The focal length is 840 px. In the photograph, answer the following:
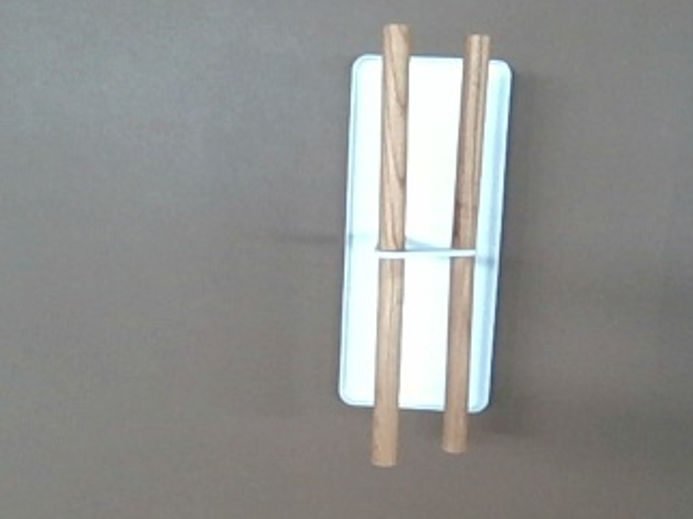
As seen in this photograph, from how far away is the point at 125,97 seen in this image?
23.53 inches

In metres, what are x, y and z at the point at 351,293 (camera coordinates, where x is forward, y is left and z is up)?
(0.586, -0.004, -0.025)

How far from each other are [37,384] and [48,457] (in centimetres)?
5.7

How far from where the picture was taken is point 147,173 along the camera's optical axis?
1.972 feet

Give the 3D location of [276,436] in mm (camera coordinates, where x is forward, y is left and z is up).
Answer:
(609, 51, -130)

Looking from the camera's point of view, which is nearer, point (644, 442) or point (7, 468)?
point (644, 442)

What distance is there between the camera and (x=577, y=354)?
581mm

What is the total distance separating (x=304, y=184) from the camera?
0.59 meters

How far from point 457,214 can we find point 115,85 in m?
0.27

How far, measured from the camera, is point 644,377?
57.8cm

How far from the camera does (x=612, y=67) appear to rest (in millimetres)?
562

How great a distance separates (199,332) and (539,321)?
244 millimetres

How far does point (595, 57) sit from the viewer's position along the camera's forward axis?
0.56 m

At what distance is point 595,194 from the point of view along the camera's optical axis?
57.0cm

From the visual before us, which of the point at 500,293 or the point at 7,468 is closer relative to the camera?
the point at 500,293

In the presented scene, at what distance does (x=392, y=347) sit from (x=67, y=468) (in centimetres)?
30.9

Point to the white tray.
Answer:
(425, 237)
